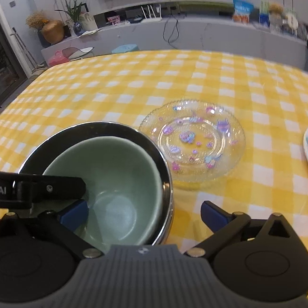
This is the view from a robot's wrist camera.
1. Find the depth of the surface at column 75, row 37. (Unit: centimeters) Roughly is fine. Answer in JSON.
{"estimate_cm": 159}
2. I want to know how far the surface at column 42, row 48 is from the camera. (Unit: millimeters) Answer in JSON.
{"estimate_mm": 1829}
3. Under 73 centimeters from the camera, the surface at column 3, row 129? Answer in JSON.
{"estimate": true}
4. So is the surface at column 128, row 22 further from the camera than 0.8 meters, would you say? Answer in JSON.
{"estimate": true}
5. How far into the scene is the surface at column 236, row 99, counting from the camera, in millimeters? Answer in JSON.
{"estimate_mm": 283}
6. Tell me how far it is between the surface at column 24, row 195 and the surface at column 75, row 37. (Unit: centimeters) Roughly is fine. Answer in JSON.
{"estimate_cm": 220}
